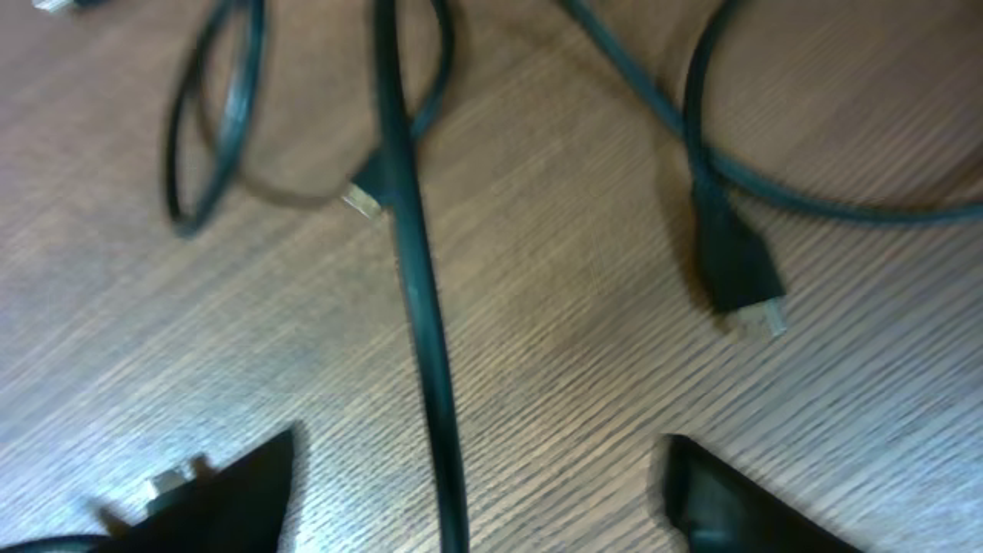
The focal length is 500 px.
Input: Determine whether the plug at pixel 734,266 is within 8 cm of the end-effector fingertips. Answer yes or no.
Output: no
